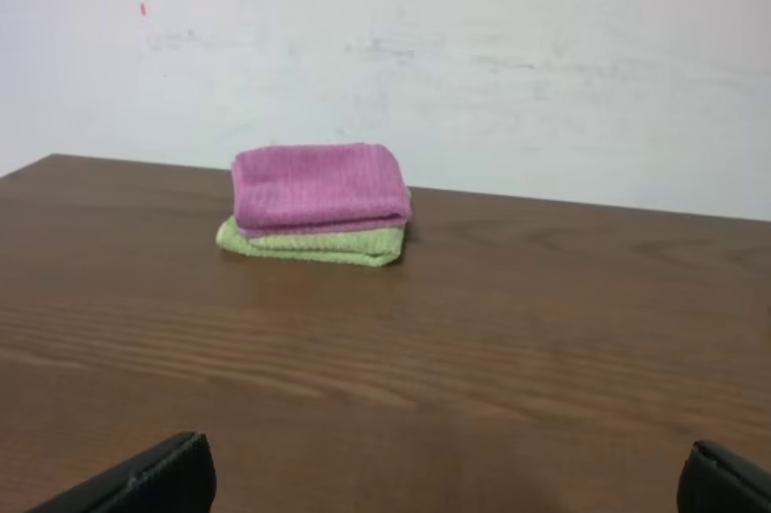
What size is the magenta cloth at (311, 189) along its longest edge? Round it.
0.15 m

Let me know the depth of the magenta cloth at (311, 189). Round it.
0.47 m

